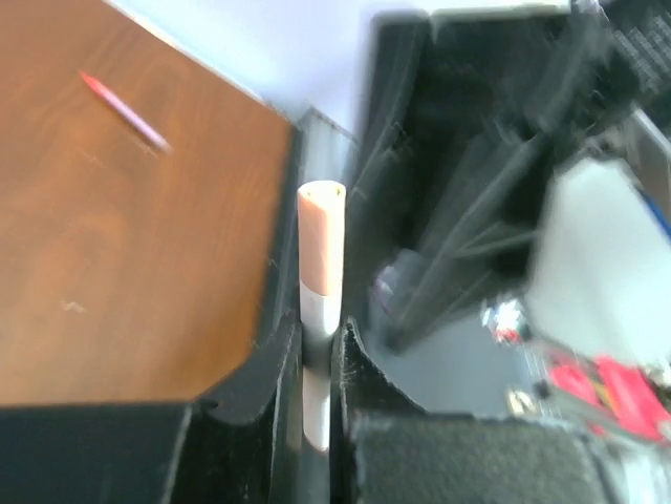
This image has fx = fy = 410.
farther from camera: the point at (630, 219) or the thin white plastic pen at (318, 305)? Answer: the point at (630, 219)
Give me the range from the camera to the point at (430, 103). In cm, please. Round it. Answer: 16 cm
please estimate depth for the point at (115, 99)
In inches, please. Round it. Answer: 18 in
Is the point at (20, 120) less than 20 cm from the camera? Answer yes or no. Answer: no
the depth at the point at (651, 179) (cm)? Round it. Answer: 71 cm
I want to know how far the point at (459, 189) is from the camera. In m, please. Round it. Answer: 0.14 m
